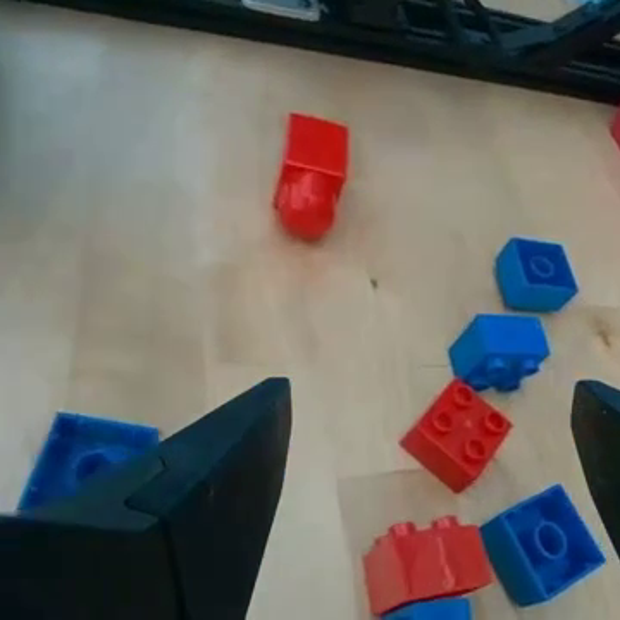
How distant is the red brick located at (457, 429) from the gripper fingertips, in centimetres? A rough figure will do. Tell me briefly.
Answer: Something like 11 cm.
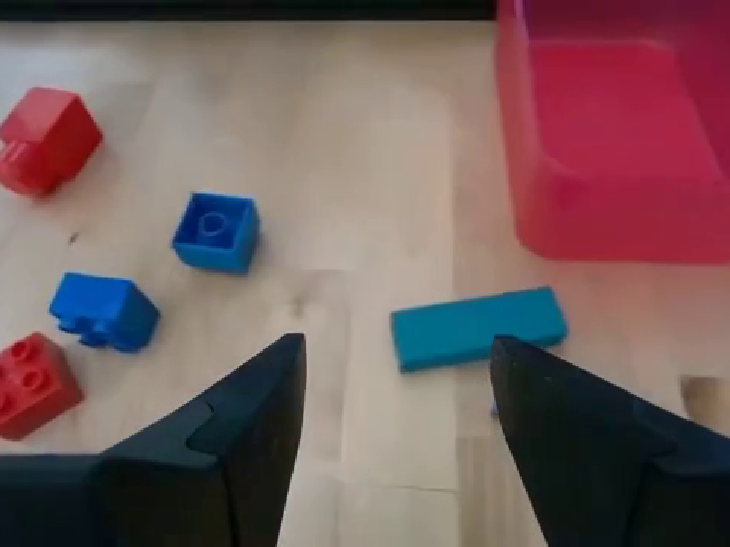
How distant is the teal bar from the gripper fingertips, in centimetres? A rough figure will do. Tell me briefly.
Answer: Something like 11 cm.
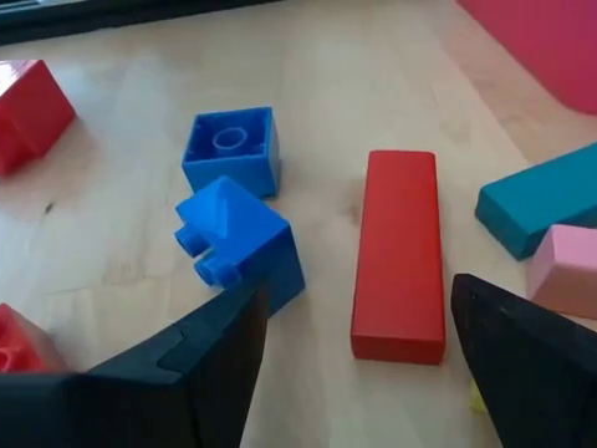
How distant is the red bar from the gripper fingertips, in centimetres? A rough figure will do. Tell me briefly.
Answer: Something like 2 cm.
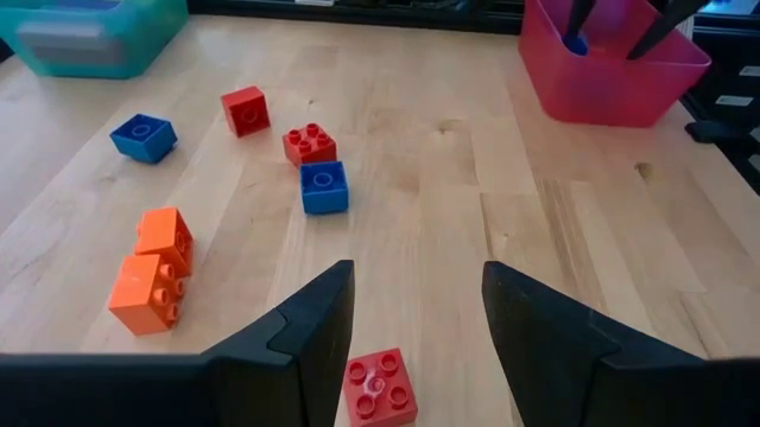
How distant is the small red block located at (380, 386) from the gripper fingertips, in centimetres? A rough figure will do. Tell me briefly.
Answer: Something like 10 cm.
